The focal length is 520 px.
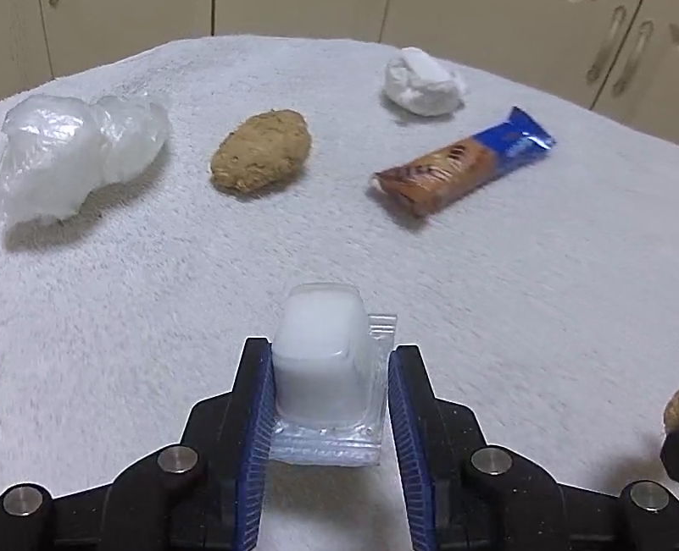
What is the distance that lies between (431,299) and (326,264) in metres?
0.039

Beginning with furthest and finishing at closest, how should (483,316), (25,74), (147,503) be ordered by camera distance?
(25,74) → (483,316) → (147,503)

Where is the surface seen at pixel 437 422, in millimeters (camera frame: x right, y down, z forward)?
(17, 26, 90)

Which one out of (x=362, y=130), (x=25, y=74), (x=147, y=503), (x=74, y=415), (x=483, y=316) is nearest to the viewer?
(x=147, y=503)

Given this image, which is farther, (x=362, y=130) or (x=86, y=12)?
(x=86, y=12)

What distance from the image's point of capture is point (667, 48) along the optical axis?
0.671m

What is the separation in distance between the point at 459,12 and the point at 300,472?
0.870 m

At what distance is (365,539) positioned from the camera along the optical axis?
0.135m

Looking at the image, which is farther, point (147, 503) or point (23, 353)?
point (23, 353)

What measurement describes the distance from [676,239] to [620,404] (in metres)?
0.112

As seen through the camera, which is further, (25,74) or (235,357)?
(25,74)

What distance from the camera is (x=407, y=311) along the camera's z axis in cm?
18.5

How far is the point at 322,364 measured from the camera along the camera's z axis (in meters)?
0.113

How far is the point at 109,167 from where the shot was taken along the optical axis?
0.181 metres

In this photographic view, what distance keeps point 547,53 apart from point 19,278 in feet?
2.828

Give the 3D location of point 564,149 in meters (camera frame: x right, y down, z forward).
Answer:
(0.122, -0.066, 0.265)

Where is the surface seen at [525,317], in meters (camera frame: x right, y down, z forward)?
(0.069, 0.017, 0.190)

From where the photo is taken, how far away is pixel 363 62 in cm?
28.8

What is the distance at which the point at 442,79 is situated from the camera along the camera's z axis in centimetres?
24.7

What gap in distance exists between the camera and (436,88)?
24.7cm

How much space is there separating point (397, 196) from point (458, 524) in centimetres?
15.7

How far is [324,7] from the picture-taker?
937 millimetres

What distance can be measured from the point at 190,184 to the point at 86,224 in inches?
1.80
